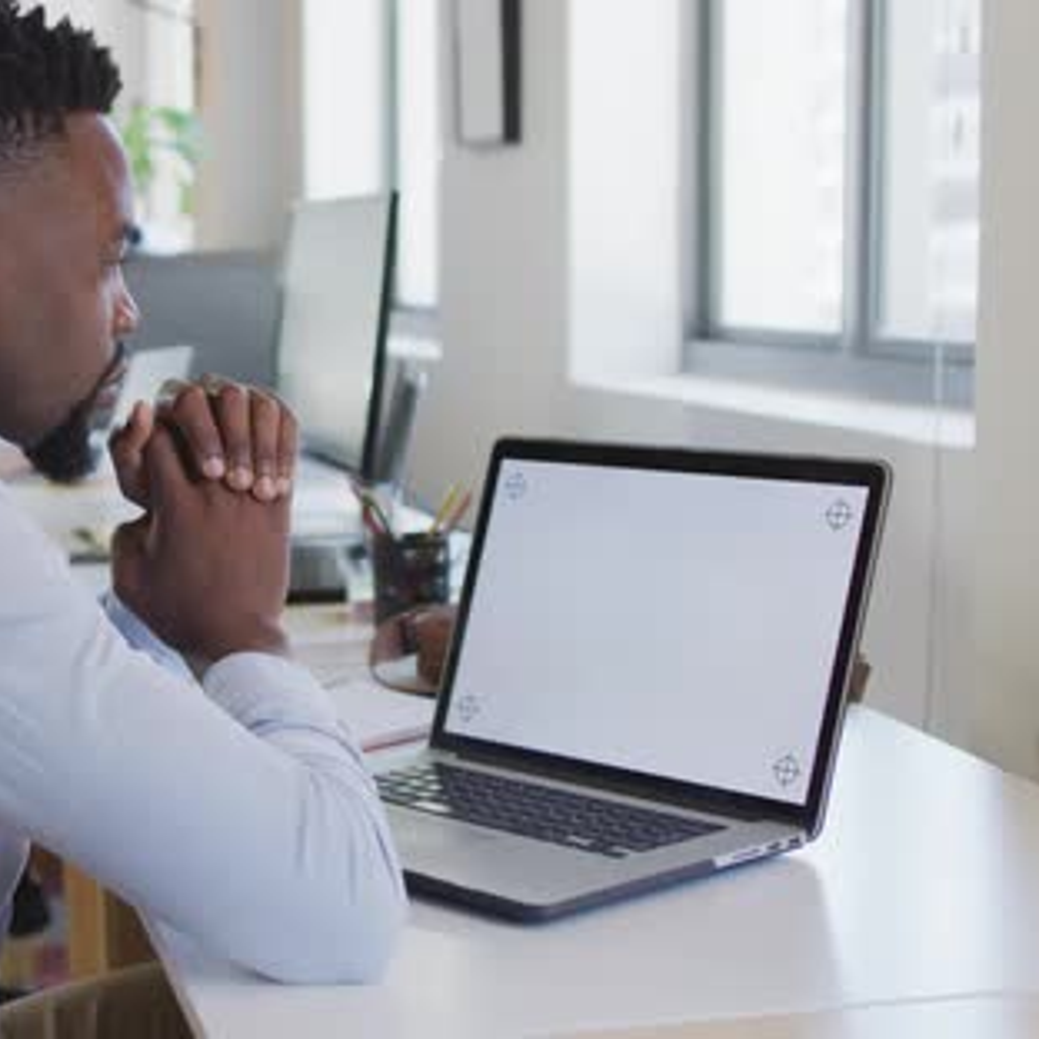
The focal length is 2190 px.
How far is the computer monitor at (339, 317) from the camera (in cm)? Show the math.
Opposite edges: (343, 196), (327, 463)
Real span ≈ 33.6 cm
Span in the image = √((343 − 327)² + (463 − 196)²) = 267 px
Distance = focal length × real span ÷ span in the image = 2190 × 33.6 ÷ 267 = 275.6 cm
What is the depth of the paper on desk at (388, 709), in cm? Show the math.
Opposite edges: (333, 702), (434, 702)
Real span ≈ 8.3 cm
Span in the image = 434 − 333 = 101 px
Distance = focal length × real span ÷ span in the image = 2190 × 8.3 ÷ 101 = 180.0 cm
